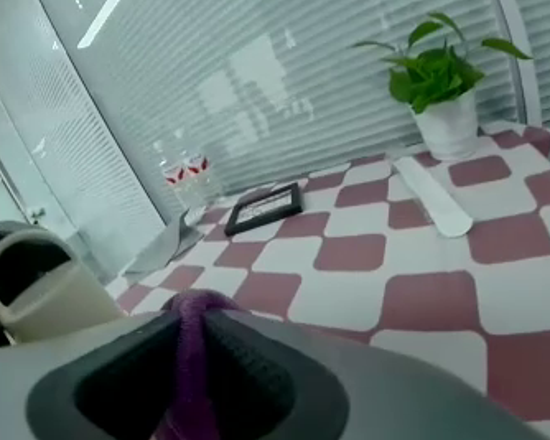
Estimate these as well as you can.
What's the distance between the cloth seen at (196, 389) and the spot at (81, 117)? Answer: Somewhere around 43.5 inches.
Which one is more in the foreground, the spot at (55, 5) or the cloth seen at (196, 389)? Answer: The cloth seen at (196, 389), by the look of it.
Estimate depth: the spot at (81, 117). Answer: 29.5 inches or so.
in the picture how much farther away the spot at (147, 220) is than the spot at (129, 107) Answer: 12.1 inches.
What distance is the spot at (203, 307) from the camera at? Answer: Roughly 4.3 inches.
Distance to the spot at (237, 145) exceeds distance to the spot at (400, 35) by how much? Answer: Close to 9.9 inches.
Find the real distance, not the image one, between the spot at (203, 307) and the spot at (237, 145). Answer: Estimated: 23.0 inches.
